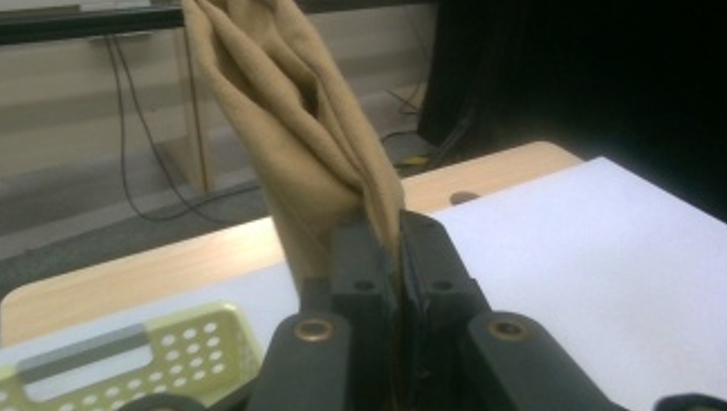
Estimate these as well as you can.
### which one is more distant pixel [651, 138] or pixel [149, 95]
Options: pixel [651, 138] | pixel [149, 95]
pixel [149, 95]

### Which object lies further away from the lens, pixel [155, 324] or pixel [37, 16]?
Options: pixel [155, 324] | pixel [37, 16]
pixel [37, 16]

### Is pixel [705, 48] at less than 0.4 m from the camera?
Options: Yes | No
No

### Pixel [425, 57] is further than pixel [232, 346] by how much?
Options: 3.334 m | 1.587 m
1.587 m

